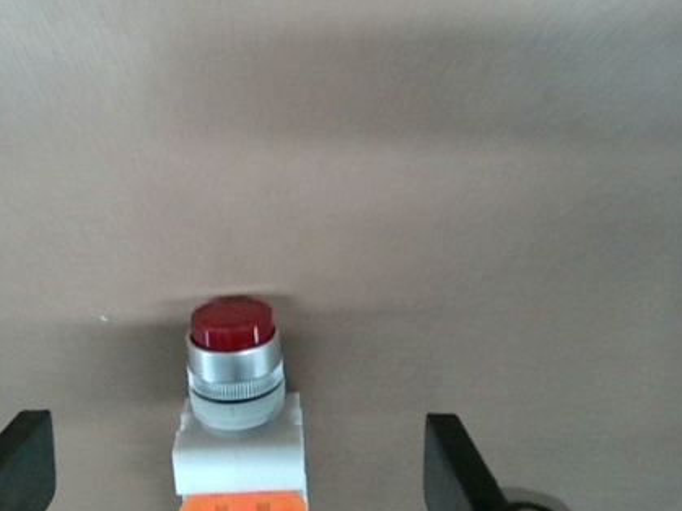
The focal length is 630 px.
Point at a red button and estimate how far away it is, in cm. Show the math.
Location: (231, 324)
Edge pixels: (191, 323), (272, 323)
Size in pixels = 272 - 191 = 81 px
True size ≈ 2.3 cm
Distance from the camera = focal length * true size / size in pixels = 630 * 2.3 / 81 = 17.9 cm
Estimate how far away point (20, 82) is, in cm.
17.6
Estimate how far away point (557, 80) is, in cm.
17.9
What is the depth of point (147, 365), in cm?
19.9
